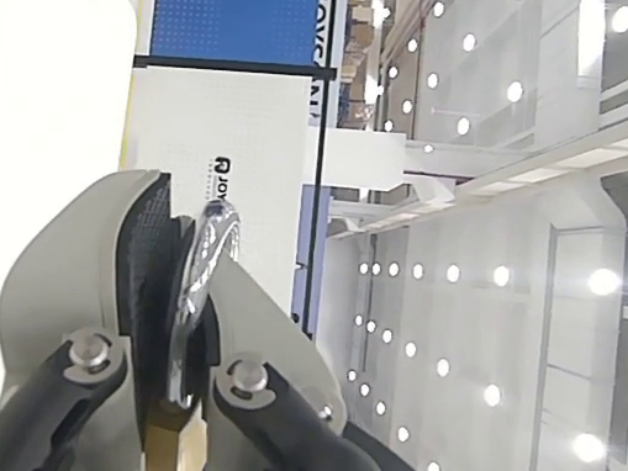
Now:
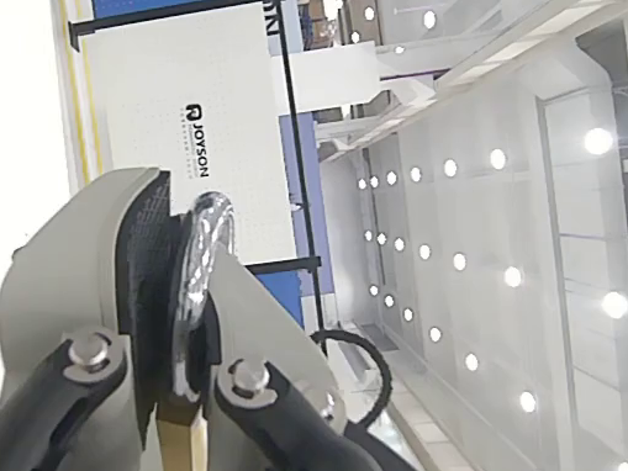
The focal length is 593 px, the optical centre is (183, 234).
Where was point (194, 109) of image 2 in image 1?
[223, 162]
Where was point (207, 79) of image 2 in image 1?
[241, 134]
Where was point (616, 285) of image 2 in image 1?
[592, 427]
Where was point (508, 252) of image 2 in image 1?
[492, 369]
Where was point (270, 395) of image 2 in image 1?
on the gripper
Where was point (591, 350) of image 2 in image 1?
out of view
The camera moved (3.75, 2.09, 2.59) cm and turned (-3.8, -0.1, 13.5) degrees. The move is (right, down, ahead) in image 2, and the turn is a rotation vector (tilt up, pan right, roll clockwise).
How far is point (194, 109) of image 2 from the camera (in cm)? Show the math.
In image 1: (223, 162)
Lens distortion: small
Without the rotation = (223, 162) rotated by (3.8, 0.1, -13.5) degrees = (202, 114)
Parallax in x = 202 − 194 = 8 px, too small to triangulate
Depth ≈ 293.7 cm
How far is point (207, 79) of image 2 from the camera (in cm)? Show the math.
In image 1: (241, 134)
Lens distortion: small
Without the rotation = (241, 134) rotated by (3.8, 0.1, -13.5) degrees = (213, 82)
Parallax in x = 213 − 207 = 6 px, too small to triangulate
Depth ≈ 292.4 cm
